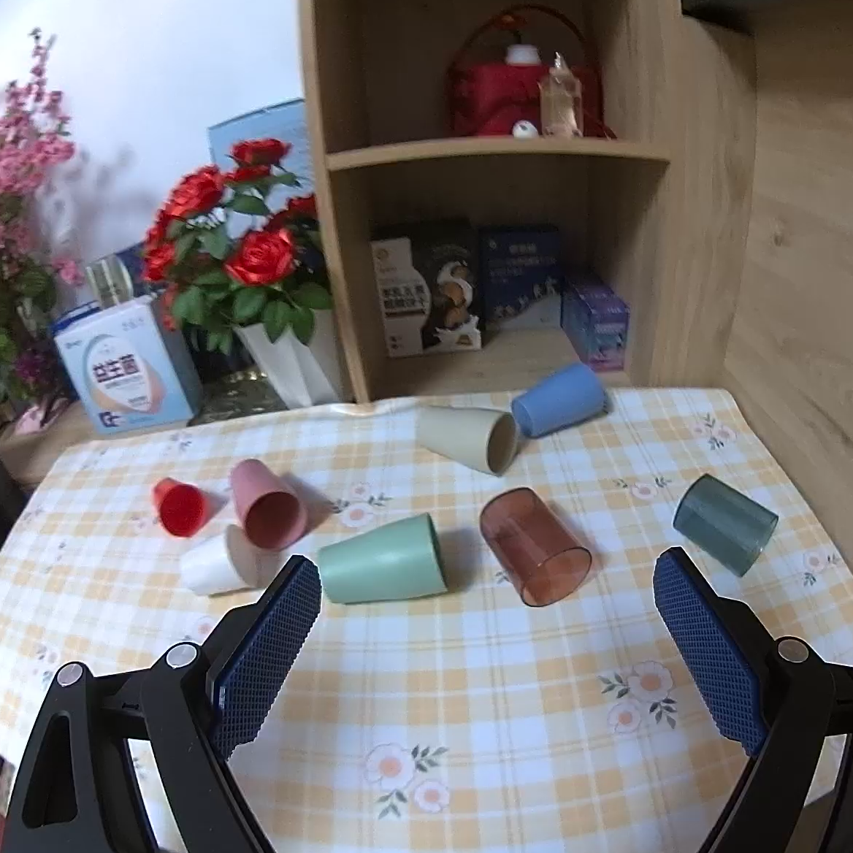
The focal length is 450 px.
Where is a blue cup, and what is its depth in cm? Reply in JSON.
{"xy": [572, 396], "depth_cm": 54.3}
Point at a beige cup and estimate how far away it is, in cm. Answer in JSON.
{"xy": [480, 439], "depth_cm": 47.4}
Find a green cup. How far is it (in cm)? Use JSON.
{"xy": [394, 561], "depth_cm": 35.1}
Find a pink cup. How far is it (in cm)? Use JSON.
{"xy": [272, 518], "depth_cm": 44.4}
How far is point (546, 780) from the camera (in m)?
0.252
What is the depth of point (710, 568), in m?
0.388
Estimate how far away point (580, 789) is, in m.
0.244
